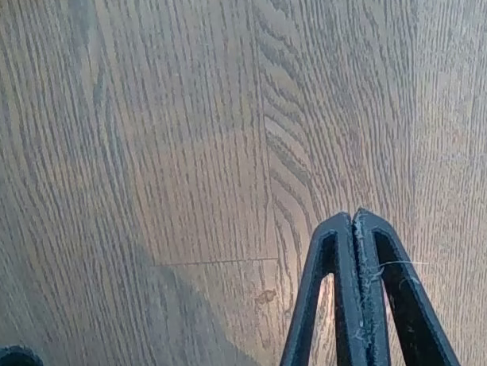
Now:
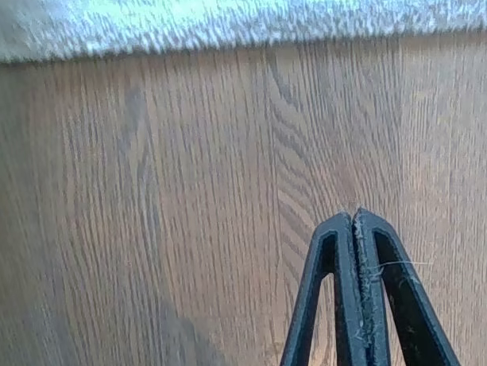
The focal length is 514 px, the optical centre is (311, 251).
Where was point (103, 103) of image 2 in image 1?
[40, 6]
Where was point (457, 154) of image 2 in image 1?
[483, 74]
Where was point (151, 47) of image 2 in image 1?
out of view
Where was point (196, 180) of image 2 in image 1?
[165, 105]
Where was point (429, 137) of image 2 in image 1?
[451, 51]
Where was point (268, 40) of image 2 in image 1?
out of view
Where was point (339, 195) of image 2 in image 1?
[339, 124]
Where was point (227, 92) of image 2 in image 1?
out of view
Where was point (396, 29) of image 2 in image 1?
out of view
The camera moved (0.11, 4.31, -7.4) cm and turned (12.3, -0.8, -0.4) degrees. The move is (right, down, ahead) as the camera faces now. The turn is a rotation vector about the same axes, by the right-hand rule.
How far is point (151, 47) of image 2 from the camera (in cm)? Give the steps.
In image 1: out of view, so can't triangulate
Depth ≈ 48.0 cm
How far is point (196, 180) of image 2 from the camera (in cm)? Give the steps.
In image 1: (165, 105)
Lens distortion: small
Corrected for the turn = (165, 105) rotated by (-12.3, 0.8, 0.4) degrees = (178, 218)
Shift in y = 218 - 180 = 38 px
Pixels from centre = 218 - 251 = -33 px
Depth = (focal length · move down - pixels from centre · move ahead) / shift = (514 · 4.31 - (-33) · (-7.4)) / 38 = (2215.34 - 244.2) / 38 = 1971.14 / 38 = 51.9 cm
